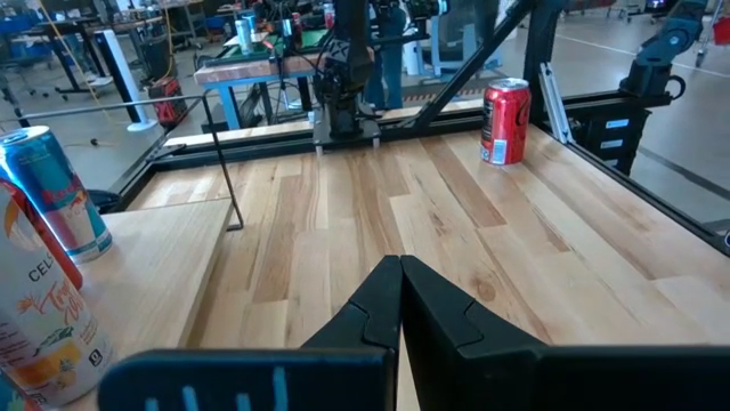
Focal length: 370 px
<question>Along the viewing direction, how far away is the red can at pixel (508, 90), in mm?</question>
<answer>519 mm</answer>
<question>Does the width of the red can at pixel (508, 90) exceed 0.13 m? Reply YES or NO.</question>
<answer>NO</answer>
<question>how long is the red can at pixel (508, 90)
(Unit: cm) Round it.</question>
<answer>13 cm</answer>
